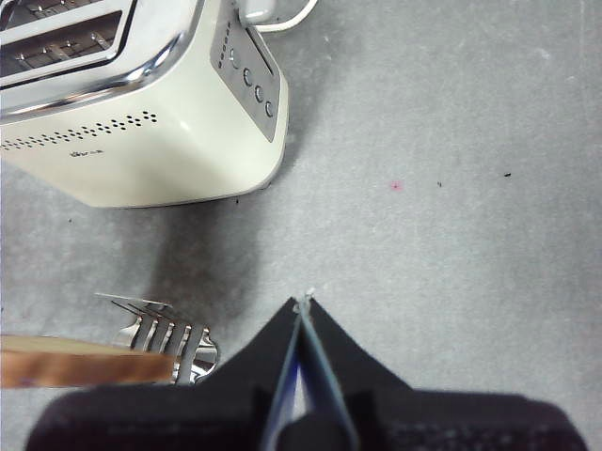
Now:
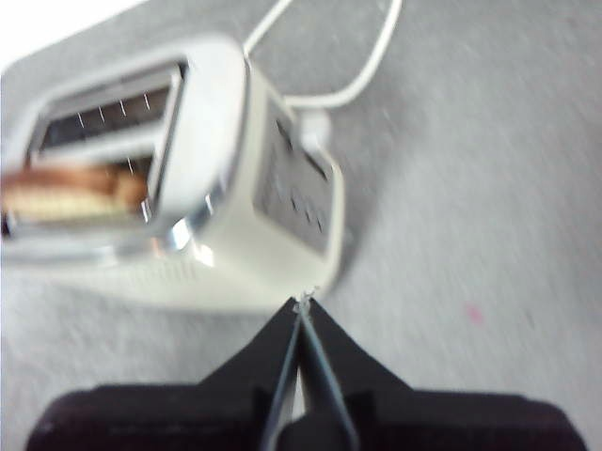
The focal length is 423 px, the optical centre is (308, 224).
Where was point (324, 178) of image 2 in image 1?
[272, 75]
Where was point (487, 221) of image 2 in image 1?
[409, 119]
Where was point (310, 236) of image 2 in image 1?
[259, 116]
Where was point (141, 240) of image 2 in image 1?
[108, 78]
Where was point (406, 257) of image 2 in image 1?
[342, 153]
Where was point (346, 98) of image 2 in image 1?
[291, 23]
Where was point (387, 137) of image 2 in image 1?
[327, 57]
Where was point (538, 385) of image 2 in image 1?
[444, 239]
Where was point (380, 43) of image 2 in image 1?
out of view
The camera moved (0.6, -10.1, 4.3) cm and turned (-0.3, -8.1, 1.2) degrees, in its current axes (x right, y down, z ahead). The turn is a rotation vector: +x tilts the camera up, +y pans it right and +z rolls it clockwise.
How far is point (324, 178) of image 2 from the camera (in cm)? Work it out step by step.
Match in image 1: (272, 75)
Lens distortion: small
Corrected for the turn = (272, 75) rotated by (0.3, 8.1, -1.2) degrees = (329, 73)
Parallax in y = 73 − 178 = -105 px
Pixels from centre = 73 − 224 = -151 px
Depth = (focal length × move down − pixels from centre × move ahead) / parallax = (423 × (-10.1) − (-151) × 4.3) / (-105) = (-4272.3 − (-649.3)) / (-105) = -3623 / (-105) = 34.5 cm
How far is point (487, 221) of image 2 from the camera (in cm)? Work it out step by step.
Match in image 1: (409, 119)
Lens distortion: small
Corrected for the turn = (409, 119) rotated by (0.3, 8.1, -1.2) degrees = (473, 109)
Parallax in y = 109 − 221 = -112 px
Pixels from centre = 109 − 224 = -115 px
Depth = (focal length × move down − pixels from centre × move ahead) / parallax = (423 × (-10.1) − (-115) × 4.3) / (-112) = (-4272.3 − (-494.5)) / (-112) = -3777.8 / (-112) = 33.7 cm
